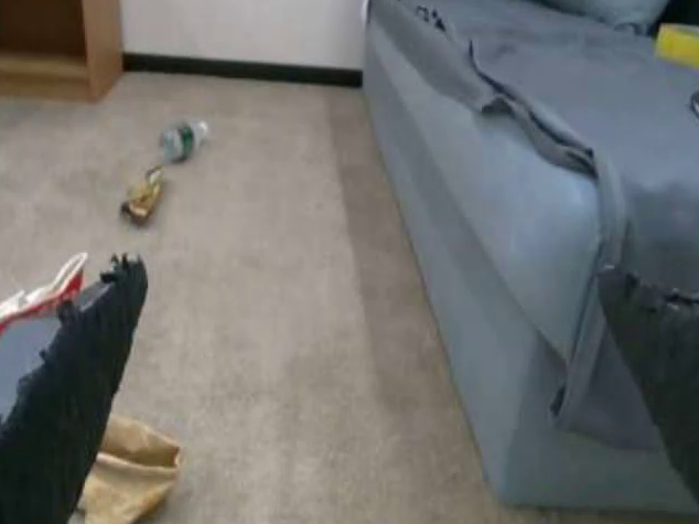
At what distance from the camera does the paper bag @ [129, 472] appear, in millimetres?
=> ~540 mm
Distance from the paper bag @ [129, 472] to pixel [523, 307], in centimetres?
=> ~41.7 cm
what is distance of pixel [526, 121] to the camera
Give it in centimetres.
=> ~55.0 cm
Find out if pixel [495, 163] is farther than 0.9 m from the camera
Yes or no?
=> no
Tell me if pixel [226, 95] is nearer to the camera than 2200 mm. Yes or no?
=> yes
